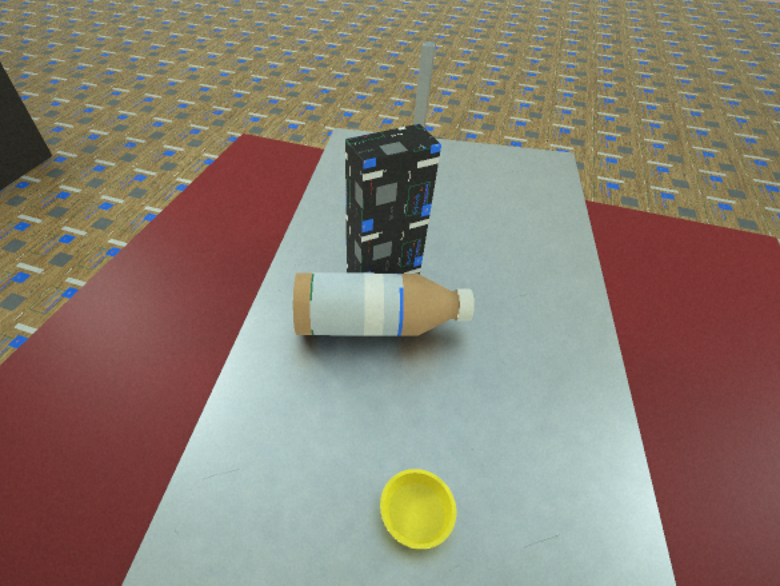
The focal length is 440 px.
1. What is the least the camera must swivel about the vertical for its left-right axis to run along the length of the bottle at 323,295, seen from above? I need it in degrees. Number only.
3
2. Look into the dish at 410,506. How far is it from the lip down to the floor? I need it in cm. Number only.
1.0
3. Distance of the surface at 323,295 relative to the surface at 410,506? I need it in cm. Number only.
18.2
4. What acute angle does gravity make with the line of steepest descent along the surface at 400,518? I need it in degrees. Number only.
90
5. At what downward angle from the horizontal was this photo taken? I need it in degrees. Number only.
47
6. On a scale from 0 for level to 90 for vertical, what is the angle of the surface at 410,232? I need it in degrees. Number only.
90
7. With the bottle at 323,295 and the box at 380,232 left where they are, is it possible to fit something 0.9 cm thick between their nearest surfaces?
No.
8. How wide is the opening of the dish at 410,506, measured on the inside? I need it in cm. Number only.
4.8
